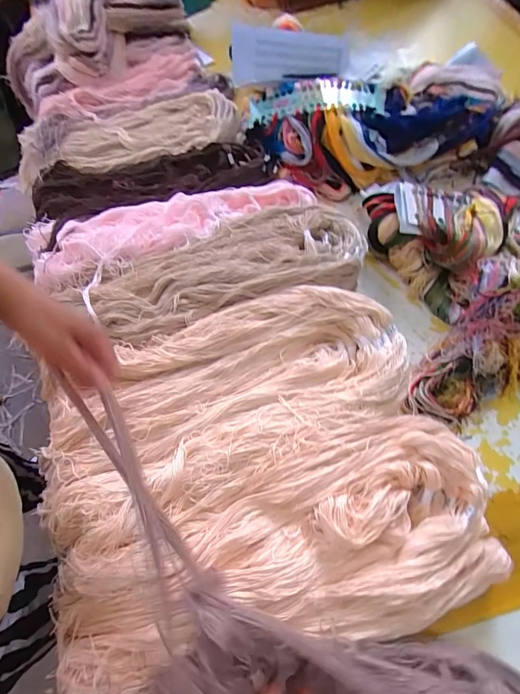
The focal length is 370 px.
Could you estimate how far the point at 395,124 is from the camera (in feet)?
2.42

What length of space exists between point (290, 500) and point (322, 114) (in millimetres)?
673

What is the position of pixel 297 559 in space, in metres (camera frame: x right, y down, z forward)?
(0.042, 0.244, 0.408)

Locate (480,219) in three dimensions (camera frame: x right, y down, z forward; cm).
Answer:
(33.6, -19.1, 60.9)

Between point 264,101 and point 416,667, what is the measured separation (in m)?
0.91

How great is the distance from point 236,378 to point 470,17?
1293 mm

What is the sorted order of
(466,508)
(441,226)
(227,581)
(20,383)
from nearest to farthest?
1. (227,581)
2. (466,508)
3. (441,226)
4. (20,383)

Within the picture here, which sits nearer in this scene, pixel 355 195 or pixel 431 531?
pixel 431 531

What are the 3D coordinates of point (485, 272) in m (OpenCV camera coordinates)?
(0.333, -0.107, 0.584)

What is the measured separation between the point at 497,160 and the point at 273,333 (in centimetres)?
59.7

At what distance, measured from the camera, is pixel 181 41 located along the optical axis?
94.9cm

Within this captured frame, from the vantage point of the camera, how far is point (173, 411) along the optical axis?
485mm

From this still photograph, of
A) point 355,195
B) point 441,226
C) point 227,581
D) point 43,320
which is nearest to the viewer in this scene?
point 43,320

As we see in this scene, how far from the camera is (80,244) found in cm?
59.6

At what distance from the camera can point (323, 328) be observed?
54.5cm

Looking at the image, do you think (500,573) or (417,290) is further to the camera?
(417,290)

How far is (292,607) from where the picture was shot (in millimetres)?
393

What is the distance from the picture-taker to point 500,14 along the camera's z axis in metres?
1.14

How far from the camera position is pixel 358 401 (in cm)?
48.5

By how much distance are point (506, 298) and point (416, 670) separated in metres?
0.48

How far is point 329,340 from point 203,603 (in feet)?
1.21

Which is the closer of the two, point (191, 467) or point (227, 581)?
point (227, 581)

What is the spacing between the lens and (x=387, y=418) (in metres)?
0.48
